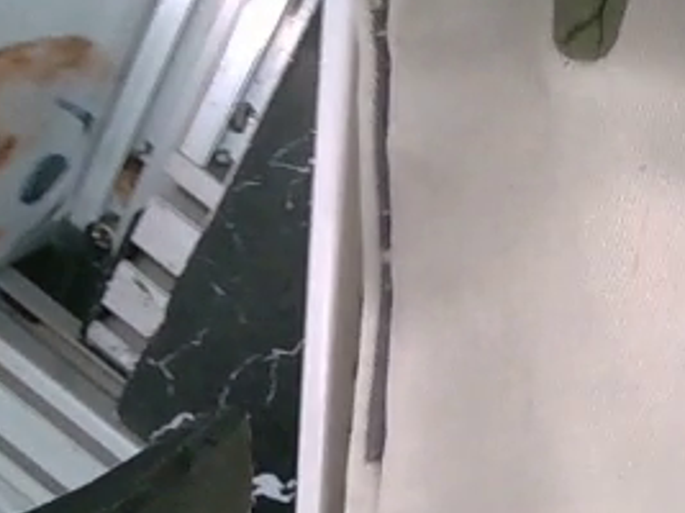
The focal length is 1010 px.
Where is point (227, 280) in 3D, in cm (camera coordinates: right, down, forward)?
(-3.3, 0.7, 30.4)

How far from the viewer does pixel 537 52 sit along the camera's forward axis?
0.166m

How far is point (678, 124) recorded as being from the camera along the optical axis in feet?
0.539

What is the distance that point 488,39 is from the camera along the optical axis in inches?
6.43

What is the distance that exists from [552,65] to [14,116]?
0.664 ft

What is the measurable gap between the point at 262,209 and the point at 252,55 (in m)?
0.051

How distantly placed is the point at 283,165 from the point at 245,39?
5.0 centimetres

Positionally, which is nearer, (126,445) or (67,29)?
(67,29)

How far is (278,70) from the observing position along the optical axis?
0.302 metres

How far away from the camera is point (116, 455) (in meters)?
0.356

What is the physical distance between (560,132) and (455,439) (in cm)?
6.3

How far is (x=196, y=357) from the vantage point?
321 millimetres

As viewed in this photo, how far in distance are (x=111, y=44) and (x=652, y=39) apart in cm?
22.1

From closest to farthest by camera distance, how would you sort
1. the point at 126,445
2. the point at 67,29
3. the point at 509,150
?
the point at 509,150
the point at 67,29
the point at 126,445

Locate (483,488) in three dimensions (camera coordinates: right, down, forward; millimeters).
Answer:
(28, 46, 198)

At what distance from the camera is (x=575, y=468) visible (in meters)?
0.196

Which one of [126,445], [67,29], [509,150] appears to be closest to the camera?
[509,150]

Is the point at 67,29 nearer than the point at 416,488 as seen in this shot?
No

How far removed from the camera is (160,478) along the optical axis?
11.4cm

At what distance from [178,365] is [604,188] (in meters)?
0.186

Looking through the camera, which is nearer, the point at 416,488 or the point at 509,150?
the point at 509,150

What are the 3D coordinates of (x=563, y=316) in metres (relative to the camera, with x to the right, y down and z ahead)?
(0.041, 0.011, 0.185)

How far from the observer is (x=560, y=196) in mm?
176
